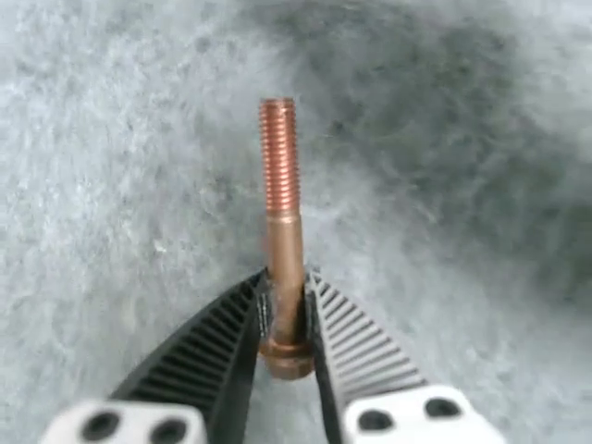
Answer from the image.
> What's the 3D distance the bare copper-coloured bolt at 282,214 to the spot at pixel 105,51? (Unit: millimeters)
approx 162 mm
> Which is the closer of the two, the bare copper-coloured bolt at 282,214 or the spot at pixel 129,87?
The bare copper-coloured bolt at 282,214, I think.
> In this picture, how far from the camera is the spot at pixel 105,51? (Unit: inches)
Roughly 8.7 in from the viewpoint.
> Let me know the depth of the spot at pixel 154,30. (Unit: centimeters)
It's 21.1 cm away.
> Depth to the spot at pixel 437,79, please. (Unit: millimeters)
The depth is 172 mm.
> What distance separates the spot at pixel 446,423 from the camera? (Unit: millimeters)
I'd estimate 71 mm.
